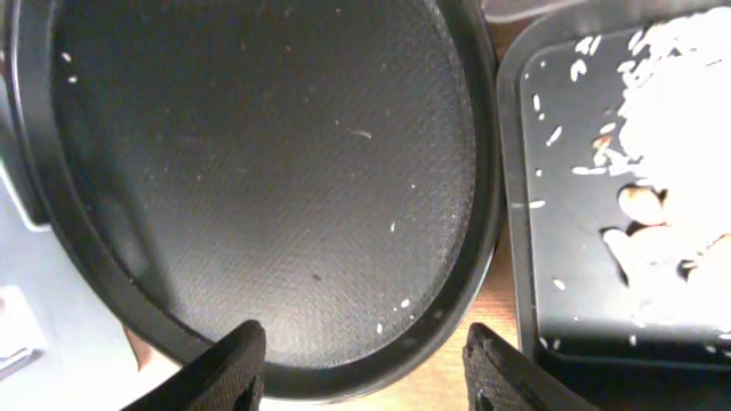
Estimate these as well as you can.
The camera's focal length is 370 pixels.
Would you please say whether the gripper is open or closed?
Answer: The gripper is open.
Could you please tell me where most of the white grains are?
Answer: Most of the white grains are in the black tray on the right.
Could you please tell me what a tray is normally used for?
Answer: A tray is normally used for holding or carrying things.
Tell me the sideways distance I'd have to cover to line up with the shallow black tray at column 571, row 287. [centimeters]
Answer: 11.1 cm to the right
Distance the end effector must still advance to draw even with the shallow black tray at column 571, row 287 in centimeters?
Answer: 8.9 cm
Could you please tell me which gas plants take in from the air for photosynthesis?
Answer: Carbon dioxide
